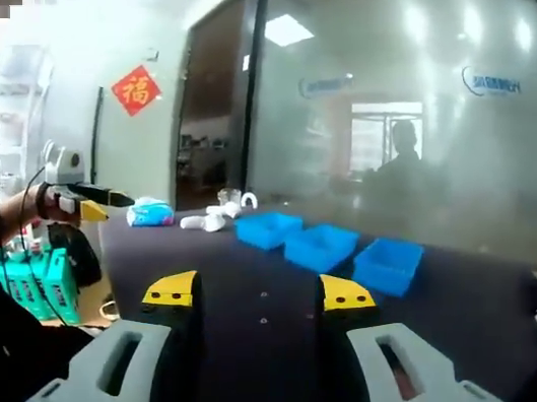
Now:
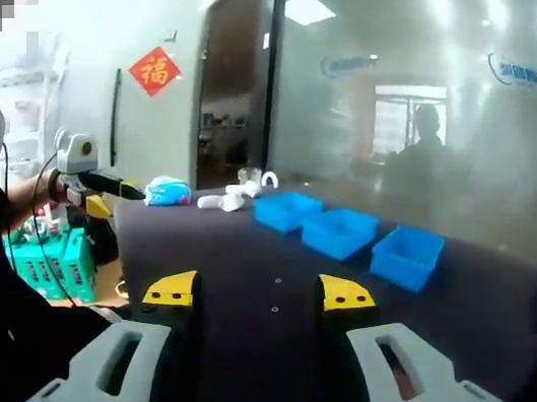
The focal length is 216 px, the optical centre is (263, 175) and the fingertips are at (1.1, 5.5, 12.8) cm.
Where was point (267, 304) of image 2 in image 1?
[255, 316]
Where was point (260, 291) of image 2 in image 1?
[247, 305]
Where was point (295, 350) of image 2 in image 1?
[288, 357]
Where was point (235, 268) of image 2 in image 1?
[221, 284]
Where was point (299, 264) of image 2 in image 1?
[284, 278]
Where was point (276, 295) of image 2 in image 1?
[264, 308]
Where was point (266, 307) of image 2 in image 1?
[255, 318]
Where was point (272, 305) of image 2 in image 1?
[261, 316]
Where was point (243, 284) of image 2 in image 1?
[230, 299]
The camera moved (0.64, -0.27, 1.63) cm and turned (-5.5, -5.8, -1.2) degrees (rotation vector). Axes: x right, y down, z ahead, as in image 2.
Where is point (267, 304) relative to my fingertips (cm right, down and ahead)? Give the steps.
In image 1: (255, 316)
Lens distortion: too large to triangulate
Depth ≈ 25.4 cm
Right of the camera ≈ 0.5 cm
Down from the camera ≈ 17.4 cm
Offset = (right, down, depth) - fingertips = (0.5, 17.4, 25.4) - (1.1, 5.5, 12.8) = (-0.6, 11.9, 12.6) cm
Is that point where the fingertips would close? no
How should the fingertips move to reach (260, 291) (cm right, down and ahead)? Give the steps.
In image 1: (247, 305)
Lens distortion: too large to triangulate
Depth ≈ 27.9 cm
Right of the camera ≈ -0.4 cm
Down from the camera ≈ 16.8 cm
Offset = (right, down, depth) - fingertips = (-0.4, 16.8, 27.9) - (1.1, 5.5, 12.8) = (-1.5, 11.3, 15.1) cm
Is that point where the fingertips would close? no
